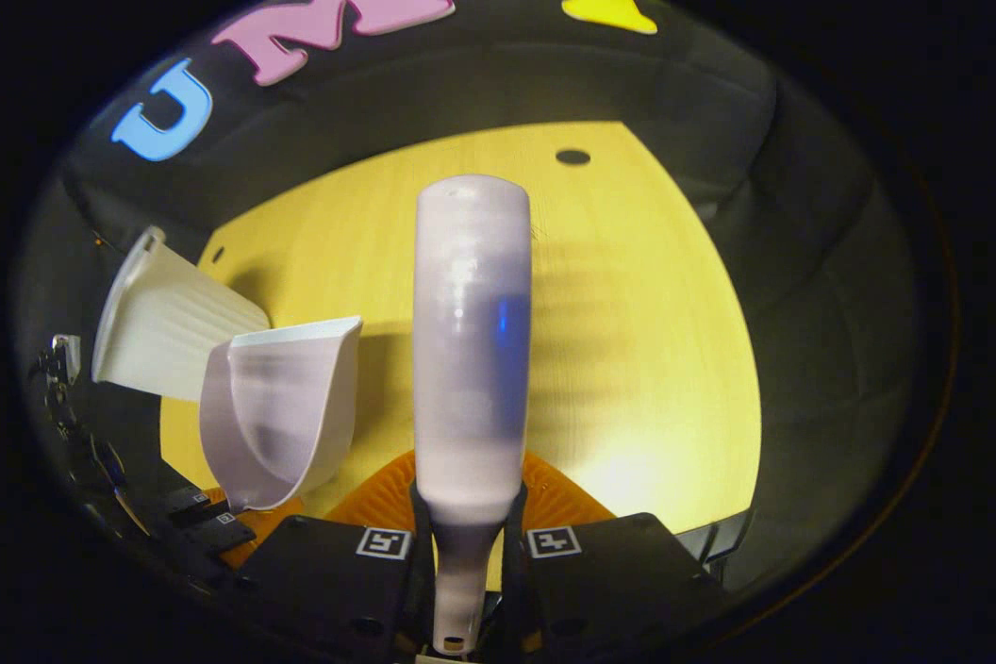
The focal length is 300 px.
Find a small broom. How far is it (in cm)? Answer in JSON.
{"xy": [471, 362], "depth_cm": 8.7}
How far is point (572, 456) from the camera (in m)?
0.207
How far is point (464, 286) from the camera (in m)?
0.086
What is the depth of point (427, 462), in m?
0.094
